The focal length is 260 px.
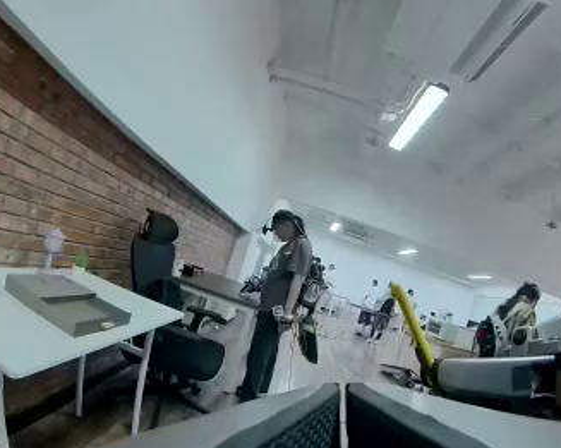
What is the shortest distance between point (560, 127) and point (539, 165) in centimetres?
76.9

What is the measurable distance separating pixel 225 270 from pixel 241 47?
8.776 feet

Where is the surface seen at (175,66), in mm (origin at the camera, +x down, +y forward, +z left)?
(-776, 1204, 534)

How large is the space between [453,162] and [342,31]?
7.620 ft

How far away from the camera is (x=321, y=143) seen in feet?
12.512

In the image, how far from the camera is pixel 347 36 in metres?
1.996

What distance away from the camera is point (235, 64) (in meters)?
1.740

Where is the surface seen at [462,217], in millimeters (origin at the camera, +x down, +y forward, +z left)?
(-172, 3303, -2706)

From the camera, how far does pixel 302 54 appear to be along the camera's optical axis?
238.0 cm

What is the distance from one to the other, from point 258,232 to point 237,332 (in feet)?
4.711

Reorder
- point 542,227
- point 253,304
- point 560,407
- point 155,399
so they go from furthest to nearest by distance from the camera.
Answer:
point 542,227 → point 253,304 → point 155,399 → point 560,407

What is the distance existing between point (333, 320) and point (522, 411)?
481.5cm

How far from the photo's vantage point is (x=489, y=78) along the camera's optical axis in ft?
5.624

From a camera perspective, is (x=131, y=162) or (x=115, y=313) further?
(x=131, y=162)

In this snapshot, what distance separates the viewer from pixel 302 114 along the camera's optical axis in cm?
326.7

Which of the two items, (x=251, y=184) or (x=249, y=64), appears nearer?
(x=249, y=64)

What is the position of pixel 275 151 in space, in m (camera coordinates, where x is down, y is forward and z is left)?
(-0.989, 3.585, 0.085)

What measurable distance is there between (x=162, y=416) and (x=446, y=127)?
366.0 cm

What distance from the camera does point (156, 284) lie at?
1393mm

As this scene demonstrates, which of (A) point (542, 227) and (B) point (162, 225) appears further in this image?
(A) point (542, 227)

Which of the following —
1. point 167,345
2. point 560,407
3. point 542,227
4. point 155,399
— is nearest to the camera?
point 560,407

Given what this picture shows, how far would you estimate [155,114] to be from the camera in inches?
47.63

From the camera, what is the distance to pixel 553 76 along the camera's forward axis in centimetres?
130.3
